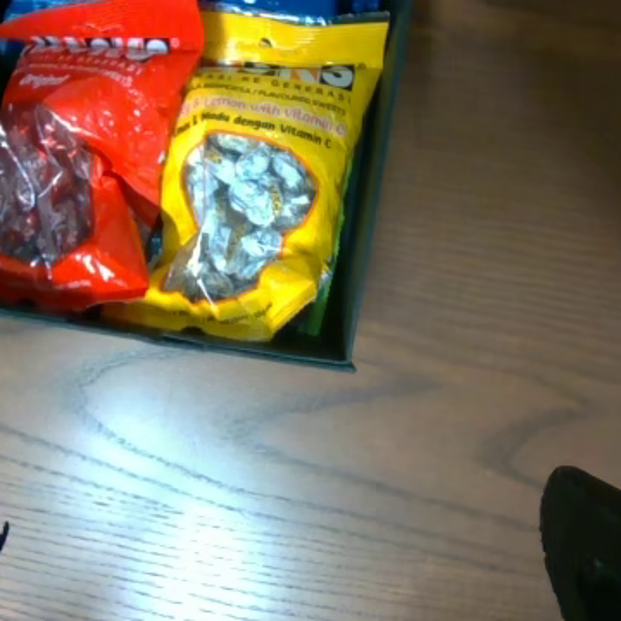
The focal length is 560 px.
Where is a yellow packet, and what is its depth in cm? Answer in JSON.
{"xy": [283, 85], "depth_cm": 24.3}
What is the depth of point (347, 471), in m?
0.310
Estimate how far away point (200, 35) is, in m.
0.238
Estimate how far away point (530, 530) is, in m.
0.307
